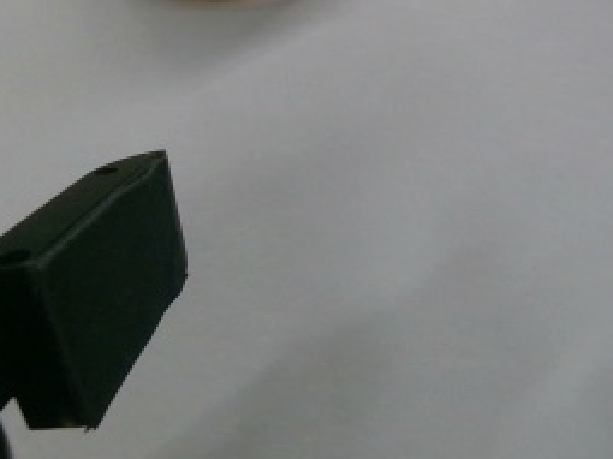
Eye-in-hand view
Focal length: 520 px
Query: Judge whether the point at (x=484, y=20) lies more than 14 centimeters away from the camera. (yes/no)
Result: Yes
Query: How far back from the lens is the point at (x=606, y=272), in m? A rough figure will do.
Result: 0.15
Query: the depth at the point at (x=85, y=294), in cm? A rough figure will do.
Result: 7
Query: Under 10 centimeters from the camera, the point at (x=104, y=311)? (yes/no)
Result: Yes
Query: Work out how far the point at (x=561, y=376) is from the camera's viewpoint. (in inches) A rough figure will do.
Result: 5
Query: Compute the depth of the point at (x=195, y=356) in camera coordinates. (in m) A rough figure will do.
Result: 0.14
